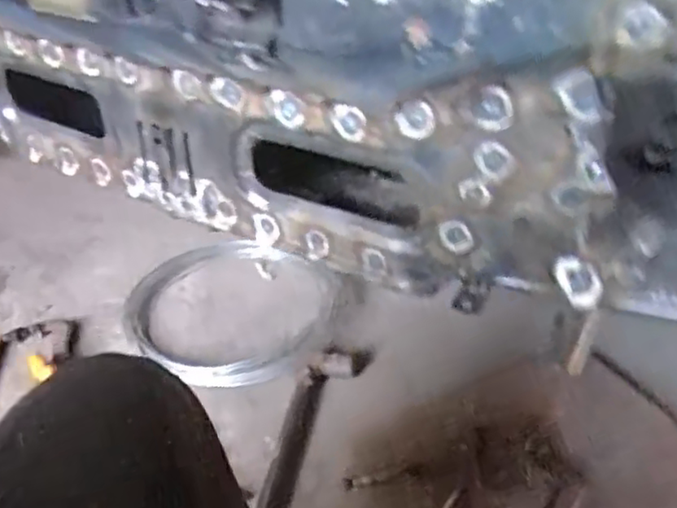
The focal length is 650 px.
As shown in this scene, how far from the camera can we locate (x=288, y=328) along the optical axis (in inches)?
46.11

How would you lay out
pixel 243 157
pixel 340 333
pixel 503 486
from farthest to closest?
pixel 340 333 → pixel 503 486 → pixel 243 157

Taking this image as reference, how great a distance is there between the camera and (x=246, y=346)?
3.811 ft

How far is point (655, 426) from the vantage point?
2.986 feet

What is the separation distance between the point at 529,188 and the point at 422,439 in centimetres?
47.2

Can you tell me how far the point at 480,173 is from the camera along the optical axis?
578 millimetres

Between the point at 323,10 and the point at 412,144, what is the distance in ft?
0.54

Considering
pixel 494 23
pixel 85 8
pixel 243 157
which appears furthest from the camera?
pixel 243 157

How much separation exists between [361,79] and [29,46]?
19.06 inches

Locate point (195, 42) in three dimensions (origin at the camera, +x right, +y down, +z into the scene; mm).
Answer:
(-120, -177, 538)

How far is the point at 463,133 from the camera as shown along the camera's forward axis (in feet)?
1.84

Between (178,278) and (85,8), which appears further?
(178,278)

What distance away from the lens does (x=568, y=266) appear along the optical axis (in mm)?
567

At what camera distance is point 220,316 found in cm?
118.9

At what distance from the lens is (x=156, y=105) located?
726mm

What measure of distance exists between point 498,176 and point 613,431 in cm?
52.6

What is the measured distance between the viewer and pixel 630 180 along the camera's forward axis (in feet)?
1.64

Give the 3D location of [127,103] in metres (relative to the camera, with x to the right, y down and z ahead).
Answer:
(-0.249, -0.177, 0.751)

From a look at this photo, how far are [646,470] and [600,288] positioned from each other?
1.484 feet

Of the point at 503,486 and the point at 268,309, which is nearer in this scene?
the point at 503,486

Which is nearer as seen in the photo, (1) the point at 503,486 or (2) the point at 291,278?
(1) the point at 503,486

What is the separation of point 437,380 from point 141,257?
2.075 ft

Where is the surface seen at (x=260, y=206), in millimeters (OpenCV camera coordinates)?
(-87, -53, 720)
